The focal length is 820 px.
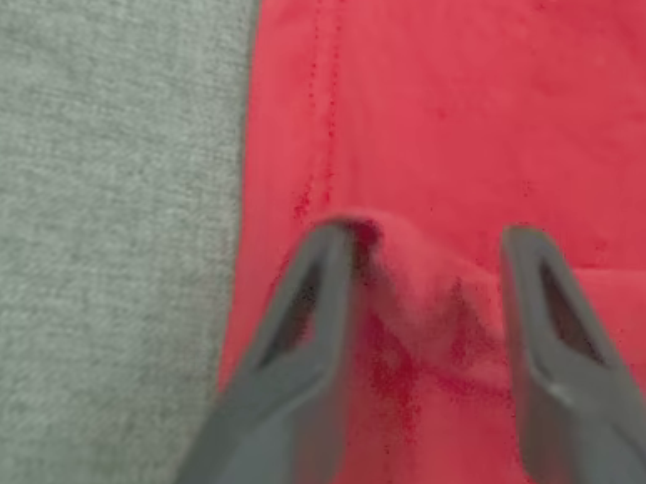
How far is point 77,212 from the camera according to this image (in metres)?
0.13

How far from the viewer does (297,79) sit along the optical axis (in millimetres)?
153

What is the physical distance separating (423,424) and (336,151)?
2.04 inches

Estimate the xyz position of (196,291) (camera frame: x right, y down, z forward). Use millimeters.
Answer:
(-20, 8, 132)

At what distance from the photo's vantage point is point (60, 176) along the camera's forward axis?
0.428 ft

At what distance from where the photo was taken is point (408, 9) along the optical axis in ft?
0.57

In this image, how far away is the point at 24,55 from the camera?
0.445 feet

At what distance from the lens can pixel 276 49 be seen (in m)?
0.15

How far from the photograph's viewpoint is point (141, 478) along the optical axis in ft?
0.39

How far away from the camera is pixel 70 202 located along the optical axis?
130 mm

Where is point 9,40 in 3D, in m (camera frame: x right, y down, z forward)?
(-0.050, -0.033, 0.135)

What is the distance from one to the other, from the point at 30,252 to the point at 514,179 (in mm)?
95

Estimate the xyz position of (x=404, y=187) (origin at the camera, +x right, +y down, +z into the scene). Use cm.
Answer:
(1.6, -1.1, 15.5)

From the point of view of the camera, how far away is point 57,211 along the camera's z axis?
0.13 m
